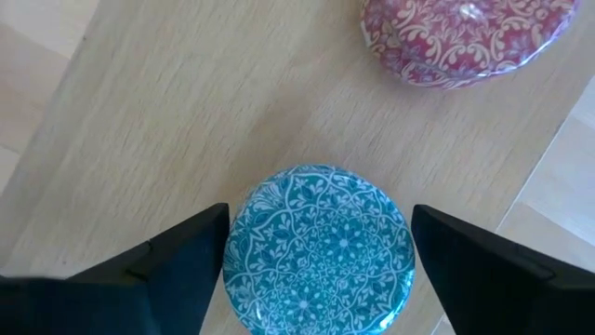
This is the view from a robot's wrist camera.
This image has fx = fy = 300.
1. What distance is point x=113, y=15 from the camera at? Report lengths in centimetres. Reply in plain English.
11.7 cm.
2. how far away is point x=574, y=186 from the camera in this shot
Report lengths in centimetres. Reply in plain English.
Maybe 28.6 cm.
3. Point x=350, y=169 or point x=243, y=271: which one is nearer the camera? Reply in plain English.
That's point x=243, y=271.
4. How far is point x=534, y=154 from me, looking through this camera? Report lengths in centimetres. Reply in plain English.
Approximately 12.9 cm.
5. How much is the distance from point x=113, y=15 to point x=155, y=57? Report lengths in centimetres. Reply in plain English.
approx 2.2 cm
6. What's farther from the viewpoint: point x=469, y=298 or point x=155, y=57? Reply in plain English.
Point x=155, y=57, I'd say.
